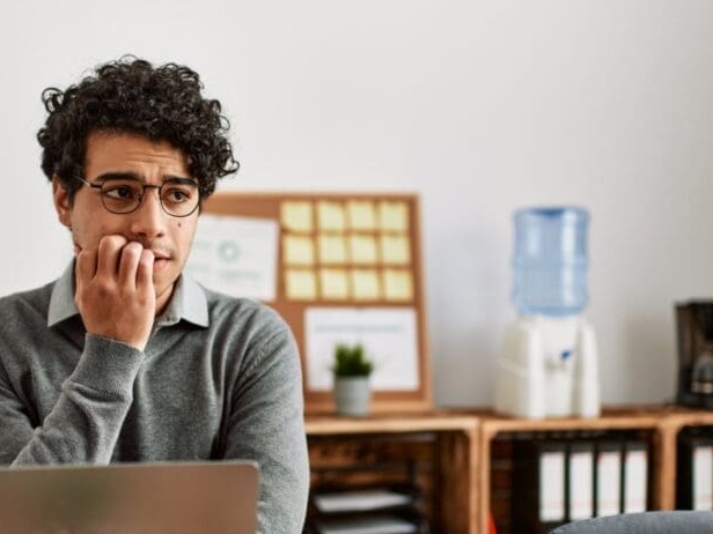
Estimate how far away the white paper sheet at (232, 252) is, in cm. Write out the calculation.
Endpoints: (187, 260), (278, 259)
True span ≈ 23.4 cm
Span in the image = √((278 − 187)² + (260 − 259)²) = 91 px
Focal length ≈ 1060 px
Distance = focal length × true span / span in the image = 1060 × 23.4 / 91 = 272.6 cm
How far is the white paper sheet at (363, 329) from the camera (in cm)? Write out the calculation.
Endpoints: (304, 349), (419, 349)
True span ≈ 29.9 cm
Span in the image = 419 − 304 = 115 px
Distance = focal length × true span / span in the image = 1060 × 29.9 / 115 = 275.6 cm
